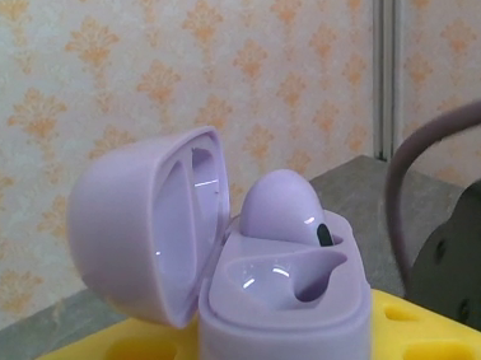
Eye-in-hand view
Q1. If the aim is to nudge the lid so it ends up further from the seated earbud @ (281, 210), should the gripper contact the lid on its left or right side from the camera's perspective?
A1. right

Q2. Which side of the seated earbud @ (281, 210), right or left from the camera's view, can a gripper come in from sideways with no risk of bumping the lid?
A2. right

